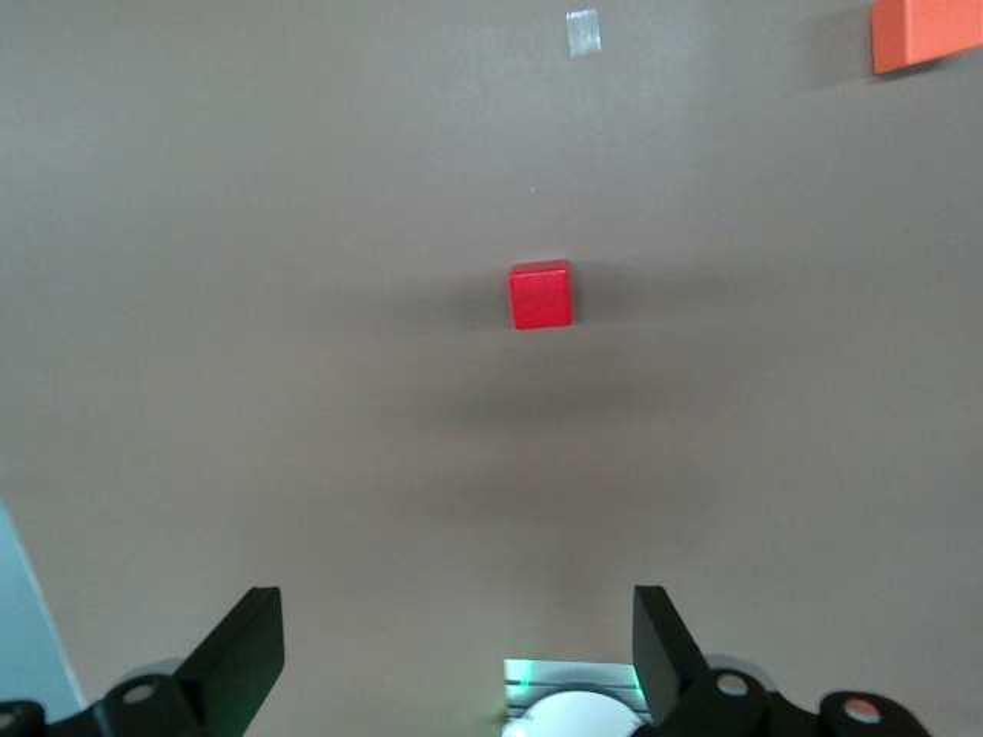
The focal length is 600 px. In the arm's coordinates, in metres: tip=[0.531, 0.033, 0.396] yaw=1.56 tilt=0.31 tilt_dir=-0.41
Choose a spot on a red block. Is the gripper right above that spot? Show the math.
Red block: at (541, 292)
Spot straight below the gripper: (535, 294)
Error right in the image ~ 0.005 m
Error up in the image ~ 0.001 m
Image right, in the arm's axes = (cos(yaw), sin(yaw)) = (cos(1.56), sin(1.56)) = (0.011, 1.000)
Image up, in the arm's axes = (-sin(yaw), cos(yaw)) = (-1.000, 0.011)
Move = error right * image right + error up * image up = 0.005 * (0.011, 1.000) + 0.001 * (-1.000, 0.011) = (-0.001, 0.005) m
Goal = tip + move = (0.531, 0.033) + (-0.001, 0.005) = (0.530, 0.038) m
Distance to move = sqrt((-0.001)**2 + 0.005**2) = 0.005 m
Lined up (within 0.02 m)? 0.005 < 0.02, so yes
